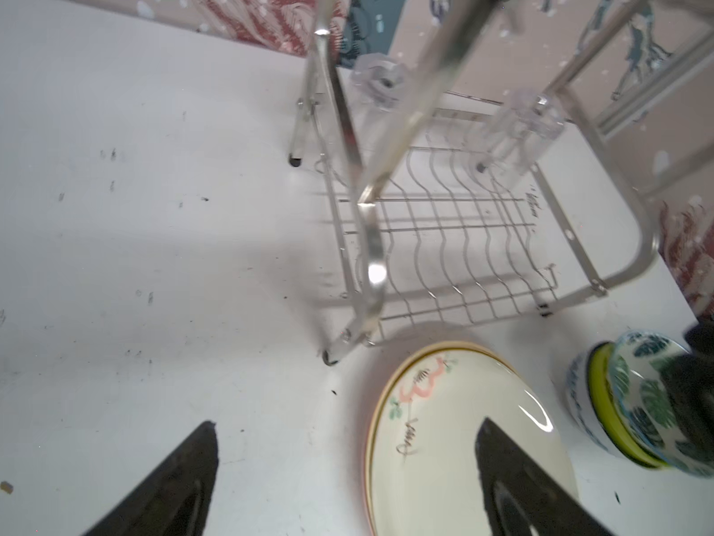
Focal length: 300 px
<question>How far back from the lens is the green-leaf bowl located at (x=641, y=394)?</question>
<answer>0.351 meters</answer>
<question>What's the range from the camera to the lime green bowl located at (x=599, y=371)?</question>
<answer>0.323 meters</answer>
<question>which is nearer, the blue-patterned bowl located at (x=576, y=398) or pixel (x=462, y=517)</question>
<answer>pixel (x=462, y=517)</answer>
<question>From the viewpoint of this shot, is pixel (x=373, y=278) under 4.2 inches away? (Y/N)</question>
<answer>N</answer>
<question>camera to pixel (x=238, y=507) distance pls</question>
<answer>0.232 meters</answer>
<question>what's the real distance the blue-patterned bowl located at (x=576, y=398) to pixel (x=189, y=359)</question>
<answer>0.395 meters</answer>
